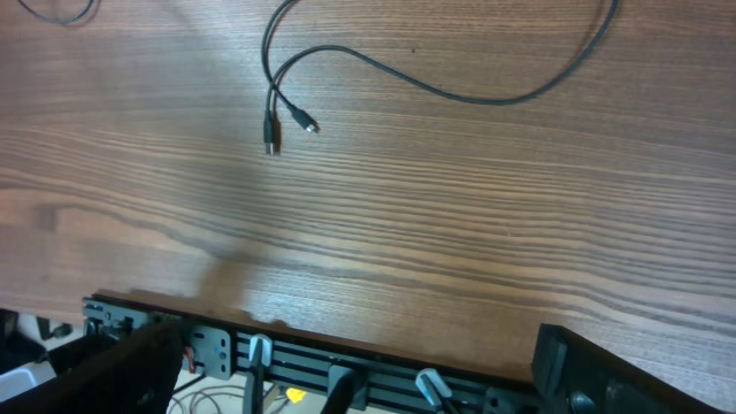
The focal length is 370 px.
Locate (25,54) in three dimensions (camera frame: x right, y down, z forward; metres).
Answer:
(-0.461, -0.206, 0.504)

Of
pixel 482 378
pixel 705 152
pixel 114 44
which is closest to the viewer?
pixel 705 152

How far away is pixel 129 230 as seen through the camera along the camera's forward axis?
1.648ft

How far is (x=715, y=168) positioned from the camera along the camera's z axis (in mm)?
325

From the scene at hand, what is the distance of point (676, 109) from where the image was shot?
325 mm

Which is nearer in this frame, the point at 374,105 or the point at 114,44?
the point at 374,105

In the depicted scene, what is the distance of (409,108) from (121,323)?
46.3cm

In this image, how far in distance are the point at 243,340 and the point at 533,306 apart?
13.32 inches

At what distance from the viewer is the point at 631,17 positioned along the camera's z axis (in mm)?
324

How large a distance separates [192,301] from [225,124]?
23.8 cm

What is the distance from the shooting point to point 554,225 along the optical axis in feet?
1.199

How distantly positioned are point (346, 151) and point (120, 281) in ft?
1.249

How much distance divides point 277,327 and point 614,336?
37.1cm

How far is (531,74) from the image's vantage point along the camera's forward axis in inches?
13.80

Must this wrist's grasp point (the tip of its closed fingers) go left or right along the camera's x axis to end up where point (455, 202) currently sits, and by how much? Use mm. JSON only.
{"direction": "right", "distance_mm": 95}

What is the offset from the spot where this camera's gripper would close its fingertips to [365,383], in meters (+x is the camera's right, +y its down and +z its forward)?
(0.001, 0.165, 0.324)

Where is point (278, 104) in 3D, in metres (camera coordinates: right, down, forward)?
(-0.097, -0.115, 0.420)

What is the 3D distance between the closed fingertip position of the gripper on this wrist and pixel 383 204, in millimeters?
314

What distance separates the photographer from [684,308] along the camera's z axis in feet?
1.139

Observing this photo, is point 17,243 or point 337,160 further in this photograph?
point 17,243

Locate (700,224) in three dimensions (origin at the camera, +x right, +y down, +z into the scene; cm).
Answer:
(30.4, 1.7, 33.4)

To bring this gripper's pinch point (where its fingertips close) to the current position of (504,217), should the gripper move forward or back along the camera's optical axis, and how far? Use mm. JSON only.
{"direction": "forward", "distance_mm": 282}

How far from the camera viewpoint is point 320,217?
42.8 cm

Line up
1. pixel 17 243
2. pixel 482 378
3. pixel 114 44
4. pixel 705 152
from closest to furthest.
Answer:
pixel 705 152 → pixel 482 378 → pixel 114 44 → pixel 17 243

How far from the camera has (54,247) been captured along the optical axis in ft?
1.781

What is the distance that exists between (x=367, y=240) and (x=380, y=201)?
47 mm

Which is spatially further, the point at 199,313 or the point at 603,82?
the point at 199,313
